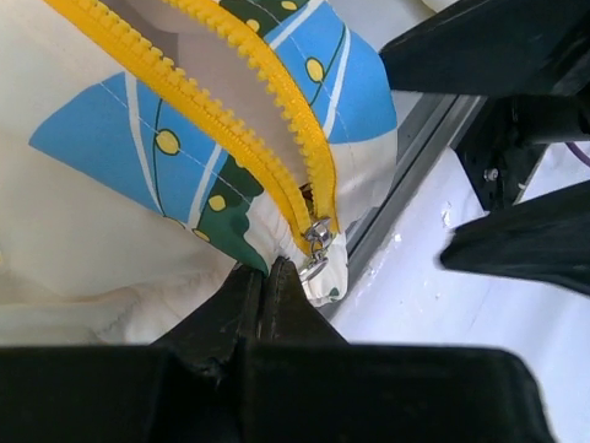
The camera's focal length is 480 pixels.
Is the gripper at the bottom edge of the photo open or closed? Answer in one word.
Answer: Closed
Need the closer of the surface at (542, 266) and the zipper slider near (317, 236) to the camera.
Answer: The surface at (542, 266).
Now determine: the surface at (212, 303) or the surface at (32, 355), which is farther from the camera?
Answer: The surface at (212, 303).
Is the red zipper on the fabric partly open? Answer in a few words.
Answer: Partly open, but it's yellow.
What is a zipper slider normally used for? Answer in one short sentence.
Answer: It is moved along the teeth to join or separate the two sides of a zipper.
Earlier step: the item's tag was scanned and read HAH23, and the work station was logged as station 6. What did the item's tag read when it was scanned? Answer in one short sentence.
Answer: The item's tag read HAH23.
